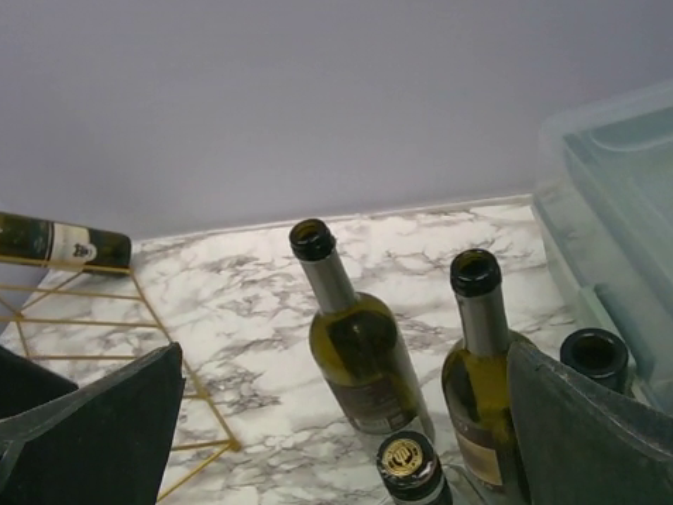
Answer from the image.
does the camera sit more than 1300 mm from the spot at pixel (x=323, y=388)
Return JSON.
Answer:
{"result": false}
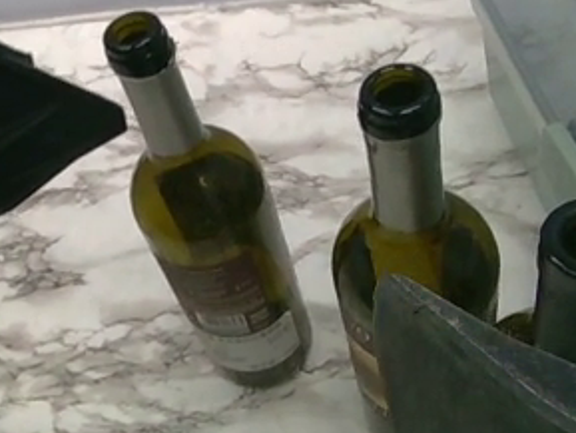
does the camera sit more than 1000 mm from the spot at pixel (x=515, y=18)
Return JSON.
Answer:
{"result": false}
